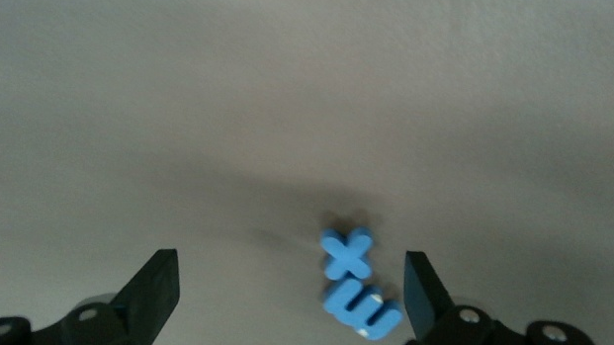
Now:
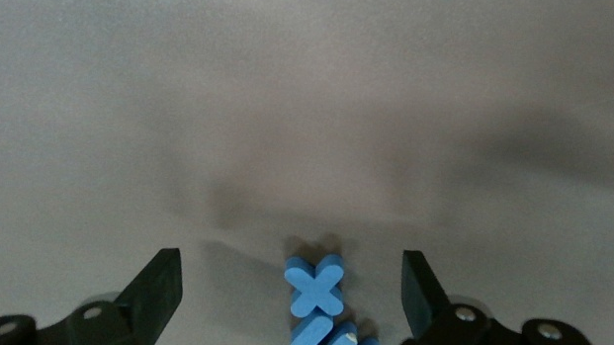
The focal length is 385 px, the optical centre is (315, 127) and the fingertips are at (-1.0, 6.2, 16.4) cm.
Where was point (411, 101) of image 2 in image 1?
[431, 97]
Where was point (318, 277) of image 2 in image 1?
[349, 246]
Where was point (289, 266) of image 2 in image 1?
[324, 236]
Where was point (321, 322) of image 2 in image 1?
[352, 284]
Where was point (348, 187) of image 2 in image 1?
[375, 170]
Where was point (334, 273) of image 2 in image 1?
[363, 242]
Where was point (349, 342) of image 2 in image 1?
[375, 302]
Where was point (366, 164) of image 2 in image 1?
[391, 151]
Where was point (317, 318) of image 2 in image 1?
[348, 281]
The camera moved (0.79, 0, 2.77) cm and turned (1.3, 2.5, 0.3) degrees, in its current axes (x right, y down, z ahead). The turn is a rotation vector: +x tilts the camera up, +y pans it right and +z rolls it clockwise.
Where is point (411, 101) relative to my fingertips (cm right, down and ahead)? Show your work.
In image 1: (431, 97)
Lens distortion: small
Corrected for the turn = (431, 97) rotated by (-1.3, -2.5, -0.3) degrees = (413, 106)
Parallax in y = 106 - 101 = 5 px, too small to triangulate
Depth ≈ 14.8 cm
Right of the camera = (x - centre x) × depth / focal length = (411 - 315) × 14.8 / 385 = 3.7 cm
Down from the camera = (y - centre y) × depth / focal length = (101 - 127) × 14.8 / 385 = -1.0 cm
From the fingertips = (right, down, depth) - fingertips = (3.7, -1.0, 14.8) - (-1.0, 6.2, 16.4) = (4.7, -7.2, -1.6) cm
Between the fingers? no
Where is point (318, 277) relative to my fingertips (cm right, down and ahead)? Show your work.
In image 1: (349, 246)
Lens distortion: small
Corrected for the turn = (349, 246) rotated by (-1.3, -2.5, -0.3) degrees = (333, 255)
Parallax in y = 255 - 277 = -22 px
Pixels from centre = 255 - 127 = 128 px
Depth = (focal length × move down - pixels from centre × move ahead) / parallax = (385 × 0 - 128 × 2.77) / (-22) = (0 - 354.56) / (-22) = -354.56 / (-22) = 16.1 cm
Right of the camera = (x - centre x) × depth / focal length = (318 - 315) × 16.1 / 385 = 0.1 cm
Down from the camera = (y - centre y) × depth / focal length = (277 - 127) × 16.1 / 385 = 6.3 cm
From the fingertips = (right, down, depth) - fingertips = (0.1, 6.3, 16.1) - (-1.0, 6.2, 16.4) = (1.1, 0.1, -0.3) cm
Between the fingers? yes
